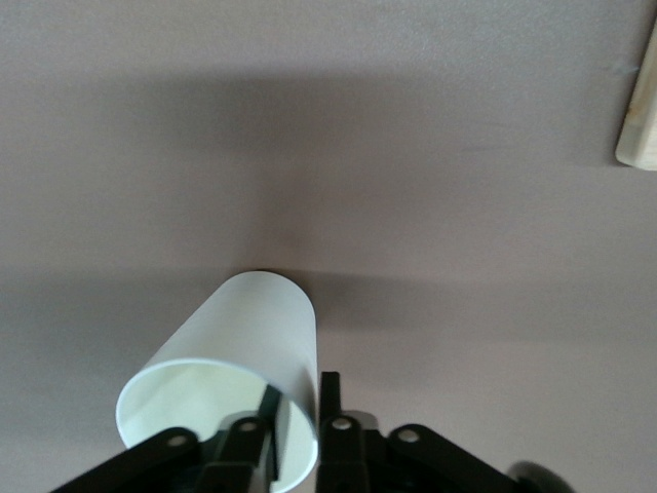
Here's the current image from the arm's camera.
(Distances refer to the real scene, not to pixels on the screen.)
dist the point at (370, 238) to the point at (411, 316)? Use a full sentence. -> The direct distance between the point at (370, 238) and the point at (411, 316) works out to 2.0 inches.
dist the point at (404, 121) to the point at (78, 138)? Use a full sentence. -> The direct distance between the point at (404, 121) and the point at (78, 138) works out to 6.1 inches.
dist the point at (500, 29) to the point at (38, 433)? Use a full sentence. -> The direct distance between the point at (500, 29) and the point at (38, 433) works out to 15.0 inches.
What's nearer the camera in this picture, the point at (500, 29) or the point at (411, 316)? Use a full sentence. -> Between the point at (500, 29) and the point at (411, 316), the lens is nearest to the point at (500, 29).
